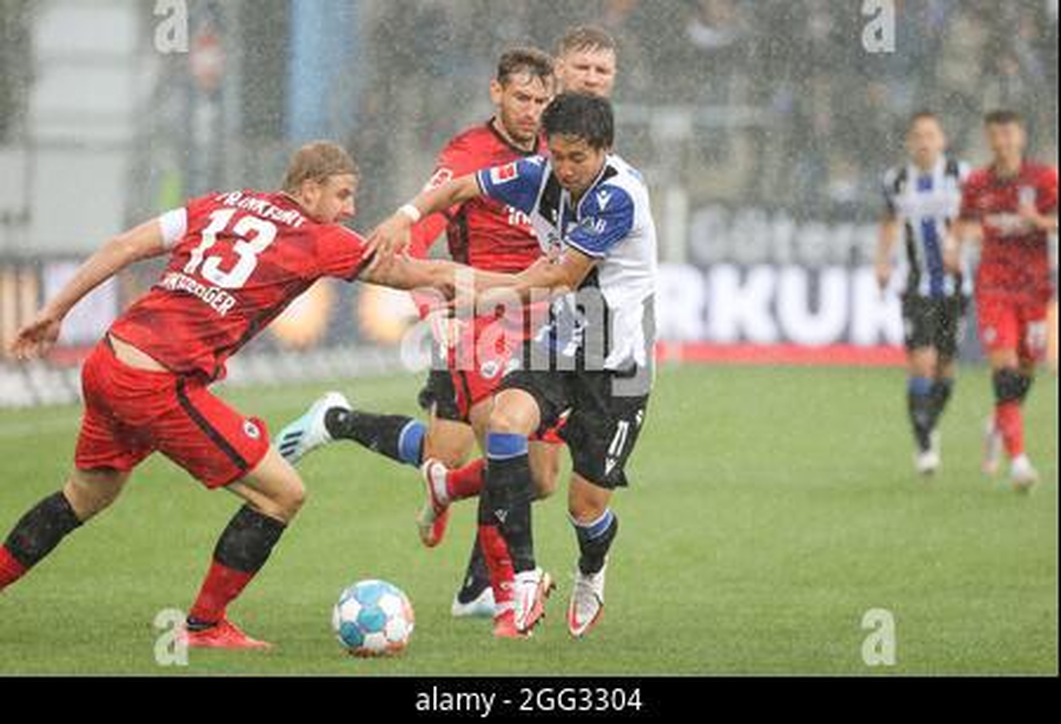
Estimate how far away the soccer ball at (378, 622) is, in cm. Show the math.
Edge pixels: (331, 617), (415, 617)
True size: about 28.1 cm
Size in the image = 415 - 331 = 84 px
Focal length: about 4870 px
Distance from the camera = focal length * true size / size in the image = 4870 * 28.1 / 84 = 1629.1 cm
